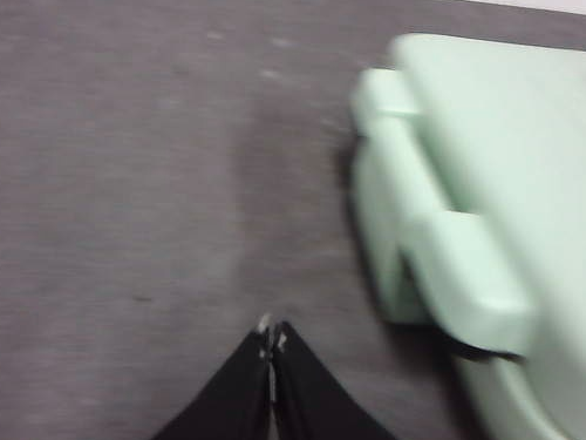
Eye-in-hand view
Find the depth of the flat griddle cover at <522, 166>. No need to be exact. 230 millimeters
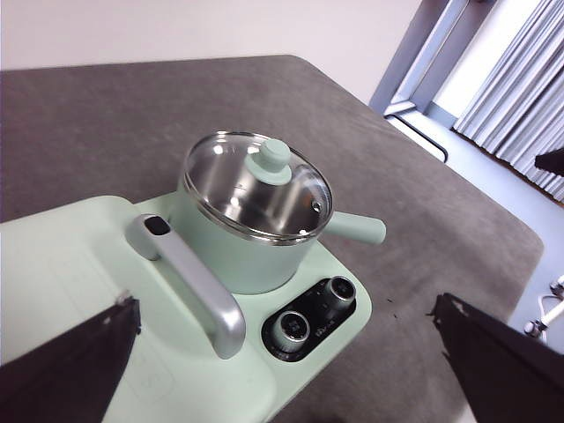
Find the depth of the lid at <257, 187>. No need to be exact. 376 millimeters
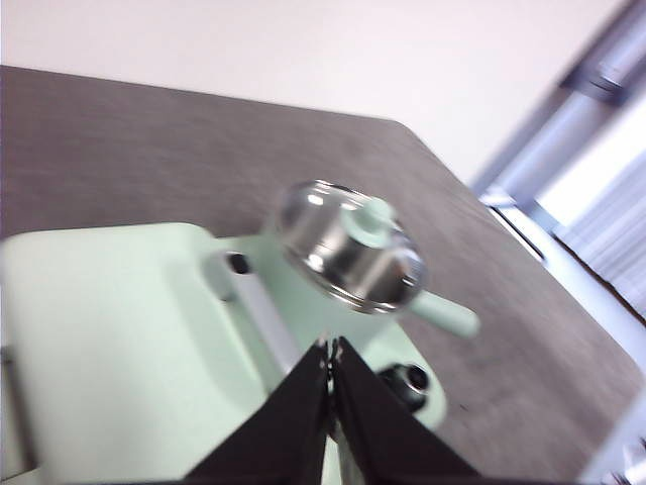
Find the depth of the flat mint-green griddle cover at <112, 334>. No need to be exact. 309 millimeters
